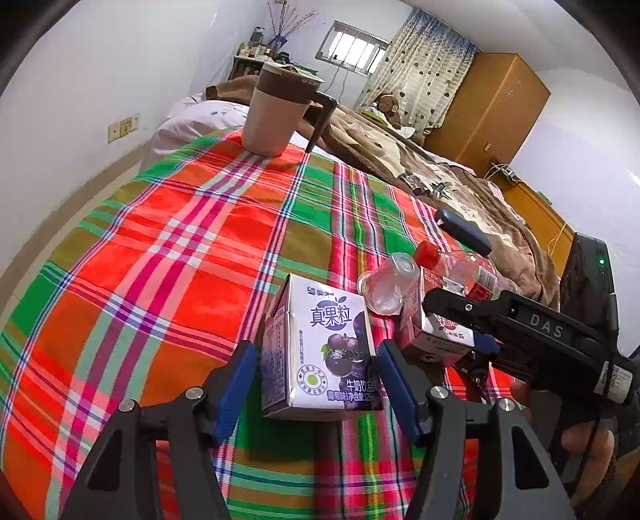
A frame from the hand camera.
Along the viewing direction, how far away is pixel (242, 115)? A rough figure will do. 50 centimetres.
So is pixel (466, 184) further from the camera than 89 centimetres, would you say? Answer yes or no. Yes.
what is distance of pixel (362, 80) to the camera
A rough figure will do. 190 centimetres.
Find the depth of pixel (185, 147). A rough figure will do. 26 centimetres.
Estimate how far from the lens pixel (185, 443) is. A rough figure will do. 5 centimetres.
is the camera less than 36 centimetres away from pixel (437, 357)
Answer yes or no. Yes.
